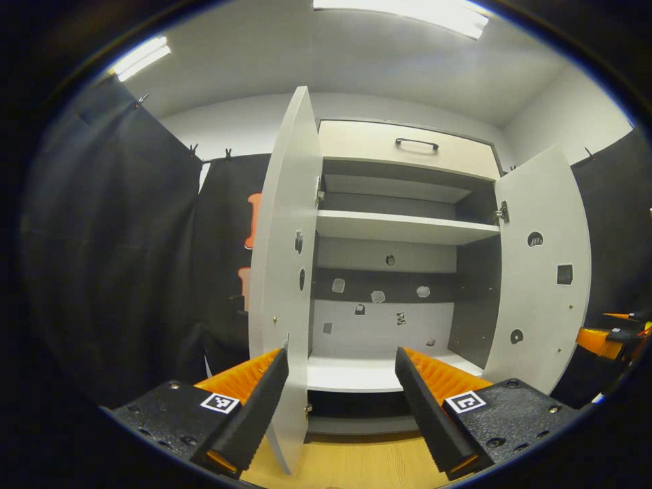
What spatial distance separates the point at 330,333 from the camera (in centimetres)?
64.0

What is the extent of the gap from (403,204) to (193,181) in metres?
1.035

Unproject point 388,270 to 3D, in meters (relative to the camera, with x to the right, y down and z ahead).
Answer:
(0.196, 0.093, 0.654)

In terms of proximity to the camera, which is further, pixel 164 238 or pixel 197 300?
pixel 197 300

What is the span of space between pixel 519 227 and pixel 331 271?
53.6cm

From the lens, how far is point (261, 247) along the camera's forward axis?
0.180 meters

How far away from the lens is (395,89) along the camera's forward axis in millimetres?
1300

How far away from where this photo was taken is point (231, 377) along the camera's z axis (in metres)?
0.087

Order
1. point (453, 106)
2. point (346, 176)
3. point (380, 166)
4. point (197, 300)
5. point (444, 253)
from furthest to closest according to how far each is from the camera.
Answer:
point (453, 106) > point (197, 300) > point (444, 253) > point (346, 176) > point (380, 166)

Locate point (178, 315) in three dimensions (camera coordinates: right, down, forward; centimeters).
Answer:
(-70.8, 37.2, 80.5)

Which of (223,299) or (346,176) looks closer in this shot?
(346,176)

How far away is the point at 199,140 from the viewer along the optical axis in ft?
4.147

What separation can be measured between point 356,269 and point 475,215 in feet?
1.349

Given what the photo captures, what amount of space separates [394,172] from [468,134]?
157.4 centimetres

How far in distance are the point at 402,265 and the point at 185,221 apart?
1.001 meters

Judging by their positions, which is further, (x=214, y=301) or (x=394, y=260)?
(x=214, y=301)

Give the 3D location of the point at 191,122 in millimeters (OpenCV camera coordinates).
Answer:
(-1173, -1172, 1306)

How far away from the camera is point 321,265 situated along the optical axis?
67.1 centimetres

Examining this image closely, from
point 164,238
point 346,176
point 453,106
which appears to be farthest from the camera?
point 453,106

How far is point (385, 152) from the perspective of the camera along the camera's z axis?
0.422m

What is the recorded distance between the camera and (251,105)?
127.4 centimetres

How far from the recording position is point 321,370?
1.617ft

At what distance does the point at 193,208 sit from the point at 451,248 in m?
1.190
